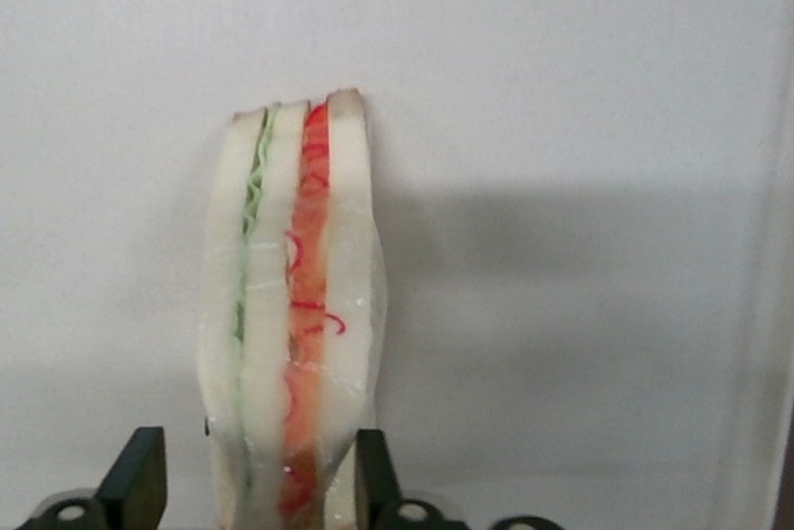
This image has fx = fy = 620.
(1) Measure the sideways offset of the sandwich located at [285, 377] from the jaws. (in millimeters)
Solution: right 6 millimeters
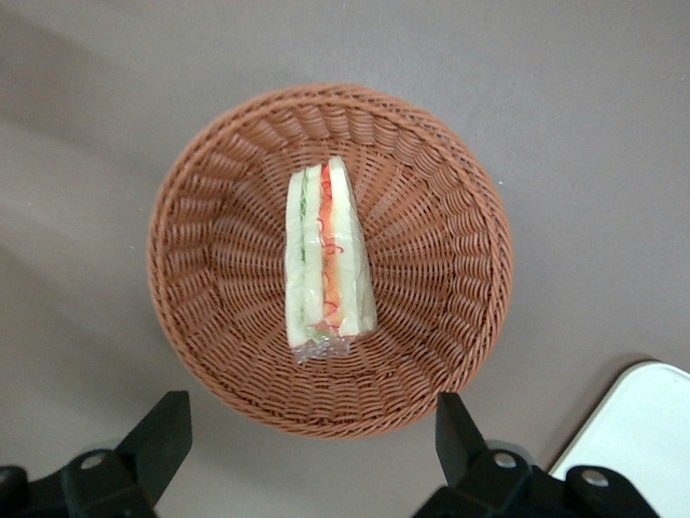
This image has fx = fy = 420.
(2) Measure the sideways offset of the round reddish-brown wicker basket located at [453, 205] from the jaws.
A: right 99 millimeters
B: left 99 millimeters
Solution: A
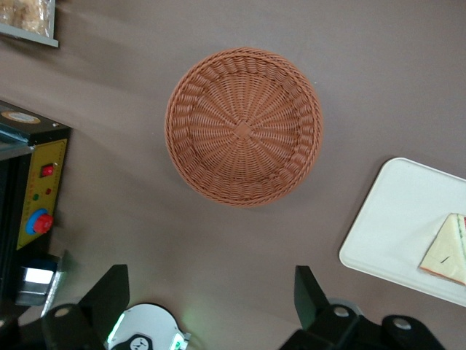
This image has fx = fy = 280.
(3) Measure the sideways offset of the basket located at [244, 126] from the jaws.
A: left 33 millimeters
B: right 33 millimeters
Solution: B
